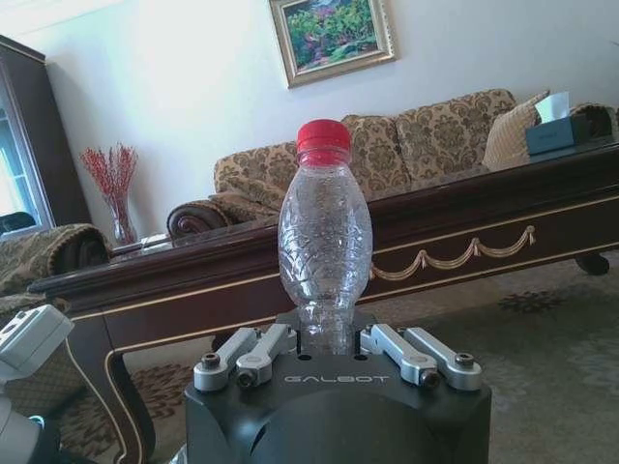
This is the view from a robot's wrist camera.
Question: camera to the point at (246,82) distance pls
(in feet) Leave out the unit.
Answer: 9.2

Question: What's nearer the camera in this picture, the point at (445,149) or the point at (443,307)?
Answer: point at (443,307)

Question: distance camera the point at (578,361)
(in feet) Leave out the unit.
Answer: 3.0

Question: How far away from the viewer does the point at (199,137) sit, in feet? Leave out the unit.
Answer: 9.4

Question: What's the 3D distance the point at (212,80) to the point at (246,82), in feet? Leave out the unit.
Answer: 0.8

